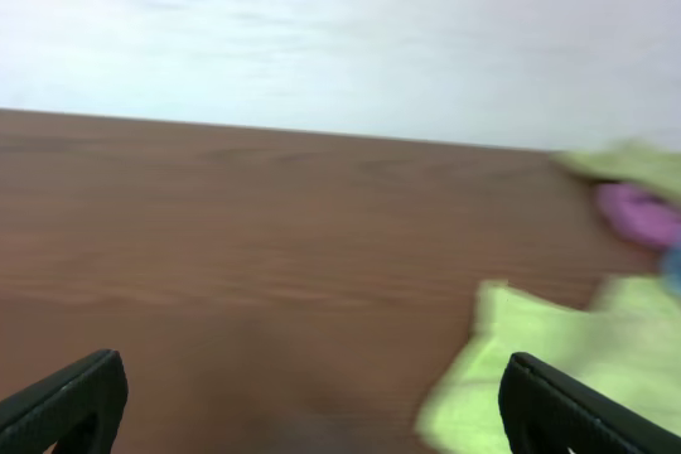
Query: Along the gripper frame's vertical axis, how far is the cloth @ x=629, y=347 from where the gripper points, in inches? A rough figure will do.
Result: Go 7 in down.
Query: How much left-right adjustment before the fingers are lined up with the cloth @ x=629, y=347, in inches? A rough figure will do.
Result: 11 in to the right or so.
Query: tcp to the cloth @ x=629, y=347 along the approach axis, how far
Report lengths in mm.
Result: Approx. 195 mm.
